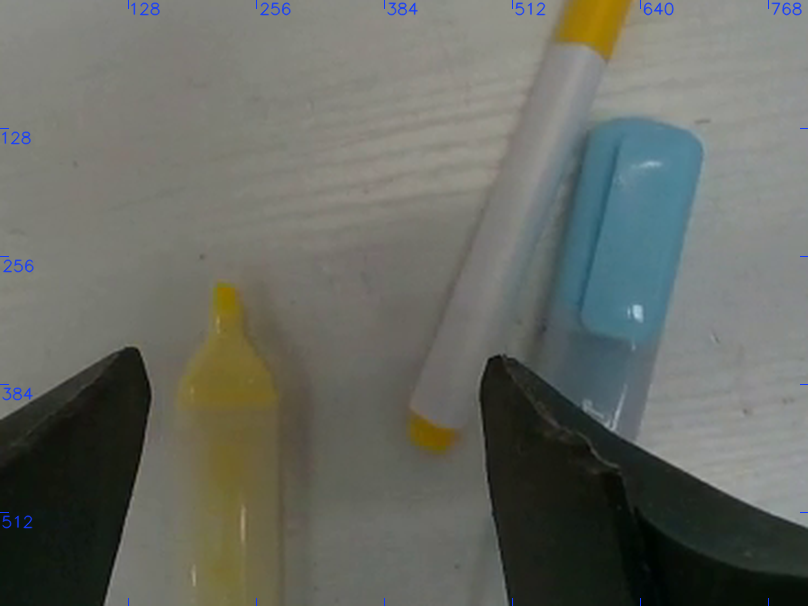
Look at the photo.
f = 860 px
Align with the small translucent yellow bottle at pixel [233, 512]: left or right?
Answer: left
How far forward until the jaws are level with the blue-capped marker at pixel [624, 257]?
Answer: 34 mm
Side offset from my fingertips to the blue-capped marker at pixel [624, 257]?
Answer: right: 62 mm
